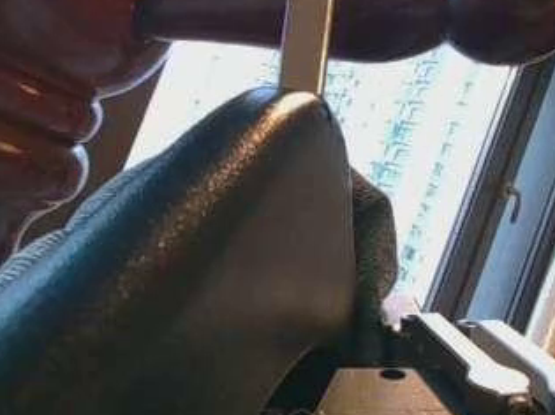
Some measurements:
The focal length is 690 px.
How far back from the lens is point (94, 60) in meters? 0.19 m
Tell me the distance from the viewpoint to point (437, 83). Answer in meters. 1.98 m
depth from camera for point (37, 203)
Answer in meters. 0.21 m
